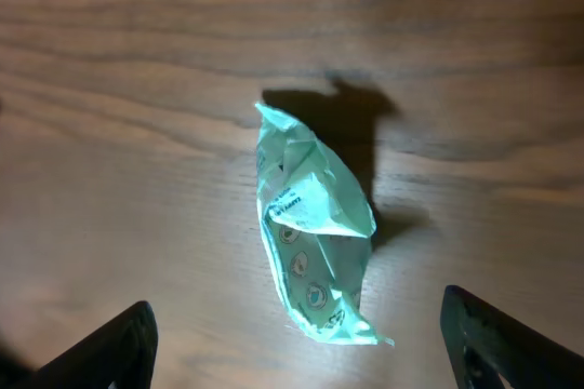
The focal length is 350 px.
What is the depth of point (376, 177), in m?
0.170
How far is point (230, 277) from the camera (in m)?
0.247
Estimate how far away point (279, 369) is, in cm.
28.6
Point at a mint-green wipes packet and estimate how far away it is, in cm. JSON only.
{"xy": [314, 209], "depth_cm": 13.0}
